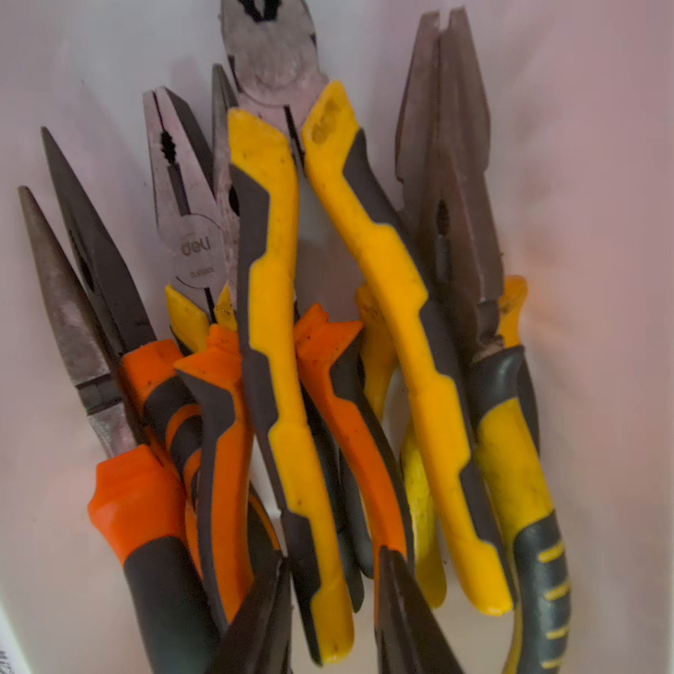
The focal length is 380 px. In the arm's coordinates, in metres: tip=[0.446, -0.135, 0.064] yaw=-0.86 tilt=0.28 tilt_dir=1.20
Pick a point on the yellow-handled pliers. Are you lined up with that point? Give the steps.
Yellow-handled pliers: at (296, 115)
Where the gripper would land: (345, 563)
Gap right in the picture ~ -0.013 m
Gap up in the picture ~ 0.103 m
Picture right, in the arm's axes = (cos(yaw), sin(yaw)) = (cos(-0.86), sin(-0.86)) = (0.652, -0.758)
Picture up, in the arm's axes = (-sin(yaw), cos(yaw)) = (0.758, 0.652)
Move = gap right * picture right + gap up * picture up = -0.013 * (0.652, -0.758) + 0.103 * (0.758, 0.652) = (0.070, 0.077) m
New position = tip + move = (0.446, -0.135) + (0.070, 0.077) = (0.516, -0.058) m
Length of the move = sqrt(0.070**2 + 0.077**2) = 0.104 m
Lined up (within 0.02 m)? 0.104 >= 0.02, so no
